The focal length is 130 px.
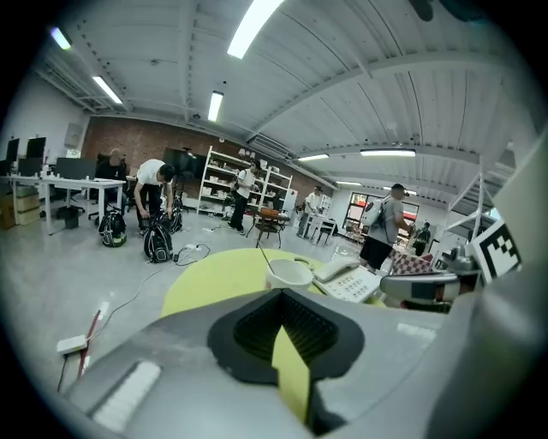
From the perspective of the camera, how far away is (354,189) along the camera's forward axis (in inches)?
181.61

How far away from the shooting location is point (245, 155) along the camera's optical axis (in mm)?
3590

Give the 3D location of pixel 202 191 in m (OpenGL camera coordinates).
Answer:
(-2.025, 0.827, -3.220)

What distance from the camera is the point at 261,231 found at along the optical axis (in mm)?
2328

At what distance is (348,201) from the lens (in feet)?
15.411

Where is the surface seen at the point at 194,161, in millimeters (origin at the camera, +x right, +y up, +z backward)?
(-2349, 1736, -3171)

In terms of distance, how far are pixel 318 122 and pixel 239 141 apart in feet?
8.625

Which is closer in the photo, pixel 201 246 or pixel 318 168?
pixel 201 246

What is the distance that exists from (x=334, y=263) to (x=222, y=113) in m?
4.011

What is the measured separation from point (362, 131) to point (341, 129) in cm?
45.3

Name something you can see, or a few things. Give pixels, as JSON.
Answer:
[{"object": "brick wall", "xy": [128, 139]}]

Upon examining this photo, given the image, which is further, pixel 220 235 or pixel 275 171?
pixel 275 171

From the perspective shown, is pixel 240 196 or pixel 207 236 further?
pixel 240 196

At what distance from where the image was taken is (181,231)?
2008 mm

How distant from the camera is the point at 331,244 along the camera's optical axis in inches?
147.78

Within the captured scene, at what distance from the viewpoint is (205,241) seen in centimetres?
194.8

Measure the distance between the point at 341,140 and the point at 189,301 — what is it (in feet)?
12.064

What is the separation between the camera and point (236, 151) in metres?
3.811
